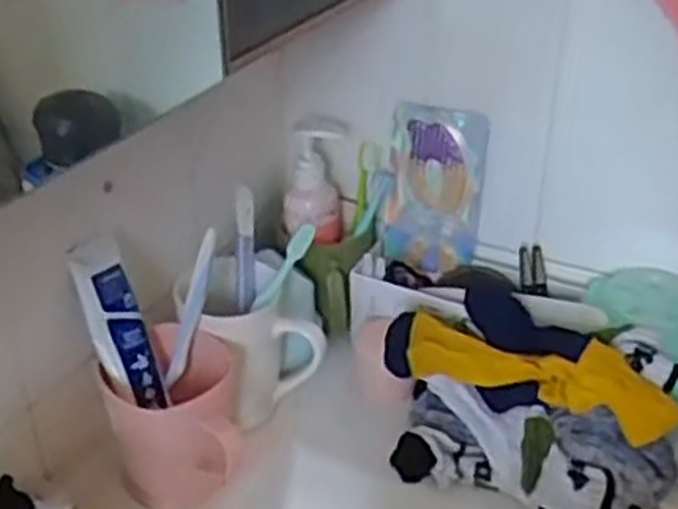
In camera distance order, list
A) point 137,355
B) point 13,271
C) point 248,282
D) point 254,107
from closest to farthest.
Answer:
point 13,271 < point 137,355 < point 248,282 < point 254,107

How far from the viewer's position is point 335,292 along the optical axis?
77.2 centimetres

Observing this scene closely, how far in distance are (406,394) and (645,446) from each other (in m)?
0.195

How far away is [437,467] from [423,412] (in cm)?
4.5

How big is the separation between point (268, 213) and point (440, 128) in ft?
0.551

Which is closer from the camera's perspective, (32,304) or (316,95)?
(32,304)

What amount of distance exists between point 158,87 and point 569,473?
52.1 centimetres

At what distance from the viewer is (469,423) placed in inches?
26.08

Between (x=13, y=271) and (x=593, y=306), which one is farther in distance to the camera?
(x=593, y=306)

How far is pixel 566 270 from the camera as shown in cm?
75.3

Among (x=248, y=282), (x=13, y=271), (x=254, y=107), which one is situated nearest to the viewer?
(x=13, y=271)

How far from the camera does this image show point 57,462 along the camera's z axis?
2.062 ft

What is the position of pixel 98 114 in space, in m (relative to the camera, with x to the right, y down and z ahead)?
(-0.227, -0.132, 0.873)

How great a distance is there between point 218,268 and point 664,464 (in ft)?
1.138

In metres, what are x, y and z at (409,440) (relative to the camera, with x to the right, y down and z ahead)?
(0.050, 0.132, 0.656)

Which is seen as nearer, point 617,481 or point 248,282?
point 617,481

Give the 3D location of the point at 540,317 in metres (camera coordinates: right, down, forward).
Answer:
(0.151, 0.047, 0.697)

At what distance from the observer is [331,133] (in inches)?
30.12

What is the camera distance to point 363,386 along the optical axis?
770 mm

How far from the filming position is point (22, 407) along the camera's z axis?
606 mm

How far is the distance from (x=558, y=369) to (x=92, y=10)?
0.509 meters

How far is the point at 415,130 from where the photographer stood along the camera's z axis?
750 mm

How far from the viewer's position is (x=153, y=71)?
2.848ft
